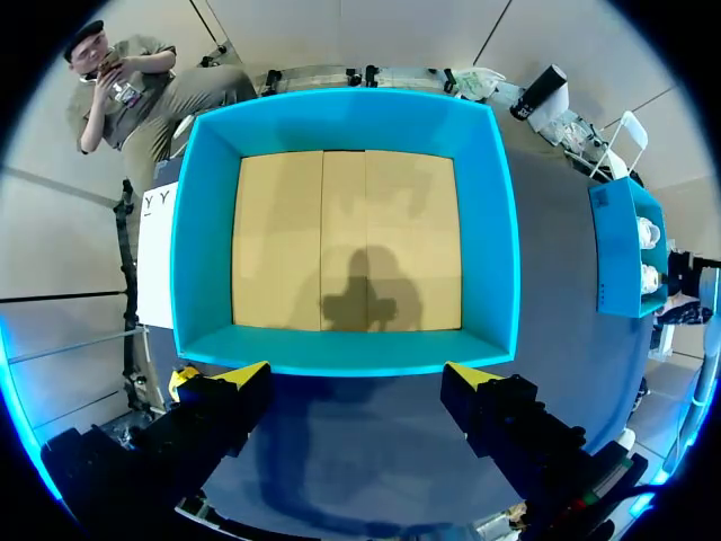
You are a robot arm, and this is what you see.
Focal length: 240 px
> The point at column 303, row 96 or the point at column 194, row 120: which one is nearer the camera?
point at column 303, row 96
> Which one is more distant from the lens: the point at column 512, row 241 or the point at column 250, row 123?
point at column 250, row 123
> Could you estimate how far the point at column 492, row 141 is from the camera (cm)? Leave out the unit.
21.1
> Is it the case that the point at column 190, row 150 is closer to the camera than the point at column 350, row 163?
Yes.
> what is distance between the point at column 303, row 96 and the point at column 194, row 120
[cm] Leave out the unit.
98.3
